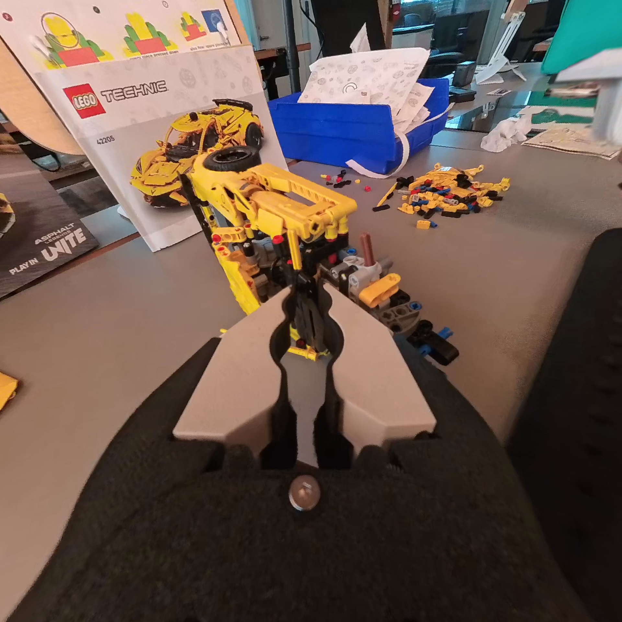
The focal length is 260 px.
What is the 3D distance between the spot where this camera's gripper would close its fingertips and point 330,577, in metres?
0.125

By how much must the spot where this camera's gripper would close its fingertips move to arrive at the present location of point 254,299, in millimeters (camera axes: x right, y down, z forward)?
(-37, 7, 19)

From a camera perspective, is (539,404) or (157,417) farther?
(539,404)

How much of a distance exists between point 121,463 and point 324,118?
0.558m

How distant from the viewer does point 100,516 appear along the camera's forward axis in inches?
1.95

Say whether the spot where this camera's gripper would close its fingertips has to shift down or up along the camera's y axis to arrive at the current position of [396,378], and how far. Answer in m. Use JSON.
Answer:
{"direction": "down", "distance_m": 0.035}

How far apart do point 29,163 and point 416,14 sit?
676.6 cm

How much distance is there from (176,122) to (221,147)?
0.208ft

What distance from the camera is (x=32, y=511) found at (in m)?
0.162

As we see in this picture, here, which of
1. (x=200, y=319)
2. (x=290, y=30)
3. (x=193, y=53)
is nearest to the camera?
(x=200, y=319)

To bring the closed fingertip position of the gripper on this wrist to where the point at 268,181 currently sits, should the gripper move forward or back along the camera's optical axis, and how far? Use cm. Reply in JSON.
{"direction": "forward", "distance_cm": 2.2}

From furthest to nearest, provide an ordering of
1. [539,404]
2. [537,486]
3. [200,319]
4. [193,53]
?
[193,53], [200,319], [539,404], [537,486]

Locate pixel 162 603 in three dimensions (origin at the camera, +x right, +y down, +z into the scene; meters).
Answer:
(-0.022, 0.042, 0.038)

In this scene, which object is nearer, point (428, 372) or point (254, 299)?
point (428, 372)

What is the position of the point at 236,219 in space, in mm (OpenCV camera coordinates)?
(-50, -62, 175)

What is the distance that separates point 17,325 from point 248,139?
383 mm

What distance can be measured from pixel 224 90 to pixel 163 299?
0.308 meters

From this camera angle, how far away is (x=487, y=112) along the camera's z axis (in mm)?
663

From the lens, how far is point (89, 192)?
257.1 cm

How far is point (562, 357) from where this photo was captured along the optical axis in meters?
0.177

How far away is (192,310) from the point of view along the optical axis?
0.901 feet

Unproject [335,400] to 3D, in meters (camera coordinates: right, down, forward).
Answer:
(0.007, 0.025, 0.074)

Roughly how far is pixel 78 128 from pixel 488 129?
72.7 centimetres

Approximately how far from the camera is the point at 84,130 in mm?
280

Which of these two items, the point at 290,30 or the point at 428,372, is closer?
the point at 428,372

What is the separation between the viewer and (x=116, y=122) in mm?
294

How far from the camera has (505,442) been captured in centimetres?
16.0
